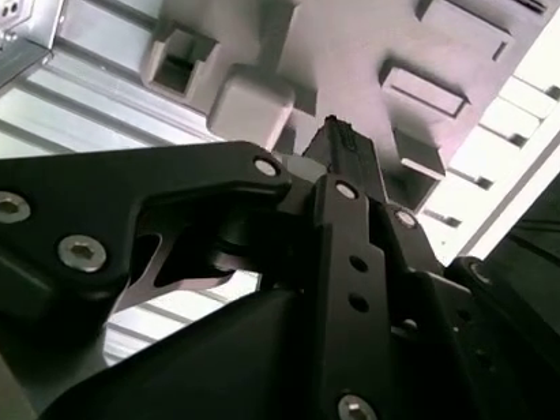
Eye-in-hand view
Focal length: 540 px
What's the straight distance from pixel (161, 417) over to pixel (502, 135)?
A: 356mm
B: 1118mm
C: 631mm
=> A
I'd like to know which is nearer the camera: pixel (161, 417) or pixel (502, 135).
A: pixel (502, 135)
B: pixel (161, 417)
=> B
Need the camera-distance difference: pixel (315, 171) minus pixel (413, 319).
A: 24mm
B: 39mm
C: 10mm
D: 15mm
=> B
please estimate depth for pixel (244, 169)
A: 40mm
B: 67mm
C: 23mm
D: 114mm
=> D
